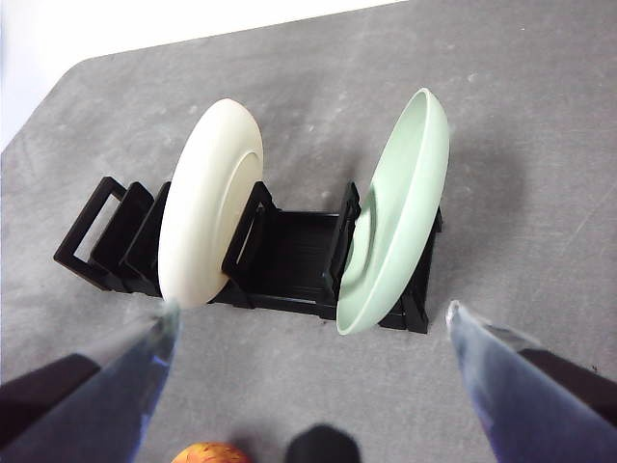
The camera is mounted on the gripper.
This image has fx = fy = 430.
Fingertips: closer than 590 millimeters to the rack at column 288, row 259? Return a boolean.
true
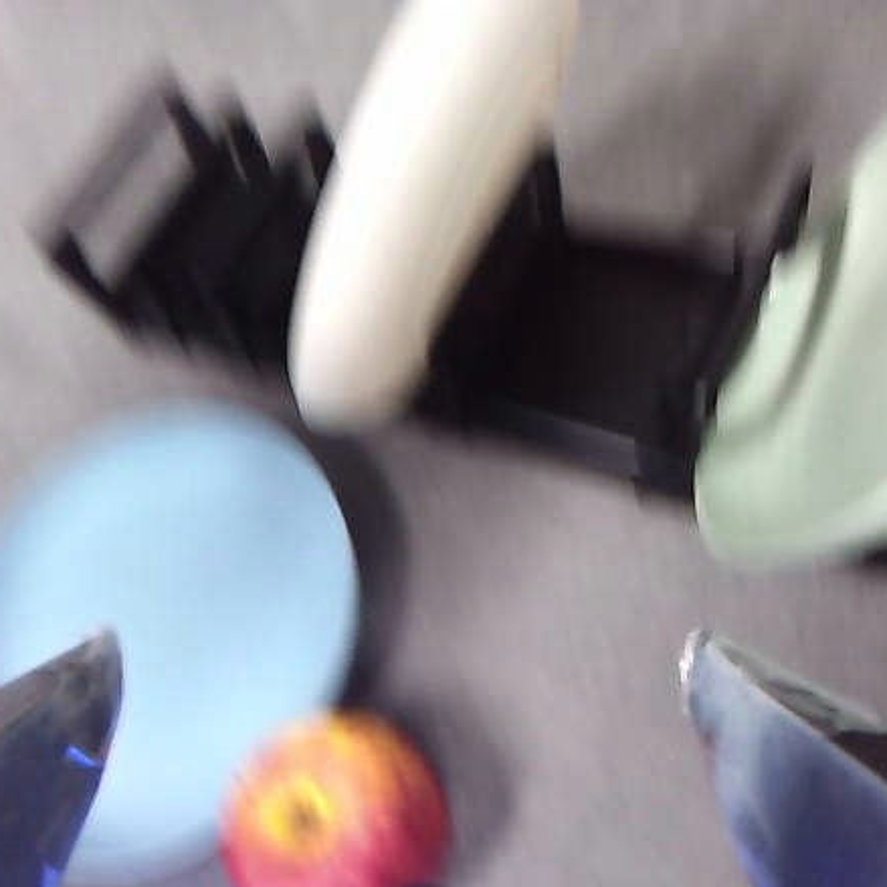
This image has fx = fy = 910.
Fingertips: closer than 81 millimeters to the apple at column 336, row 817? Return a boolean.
false
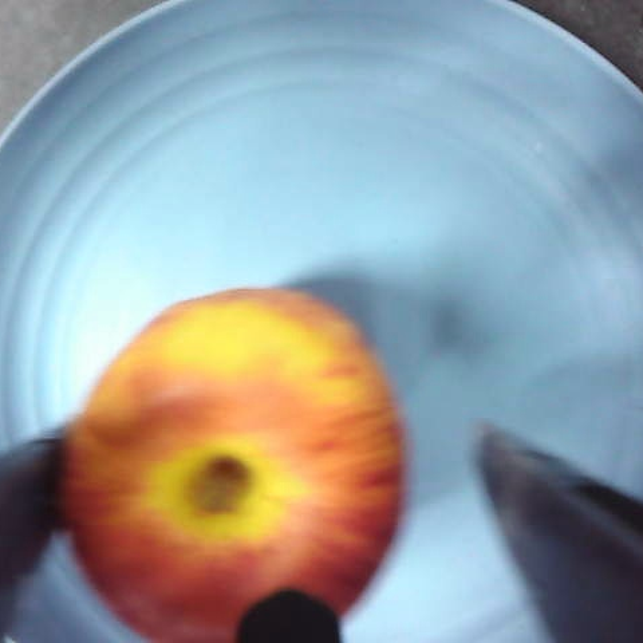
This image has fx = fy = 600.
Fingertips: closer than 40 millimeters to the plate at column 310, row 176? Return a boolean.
false
